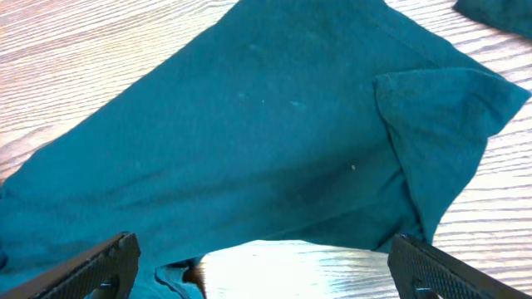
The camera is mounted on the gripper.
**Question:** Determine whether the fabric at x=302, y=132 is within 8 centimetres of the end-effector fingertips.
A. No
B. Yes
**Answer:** A

